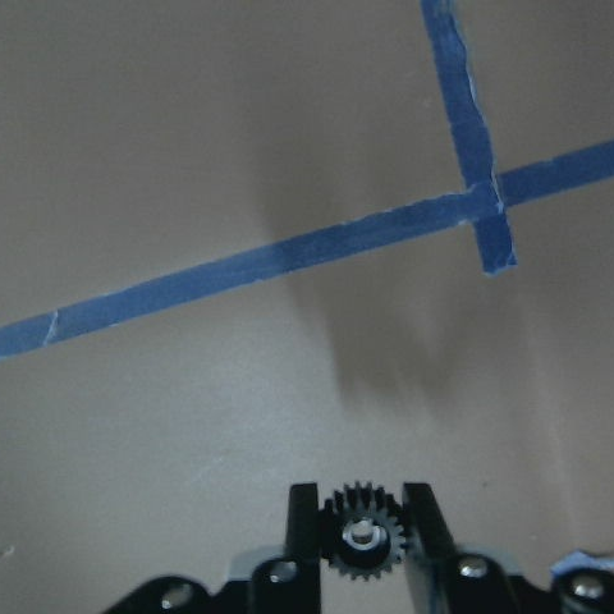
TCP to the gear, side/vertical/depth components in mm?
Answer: 1 millimetre to the right, then 1 millimetre down, then 3 millimetres back.
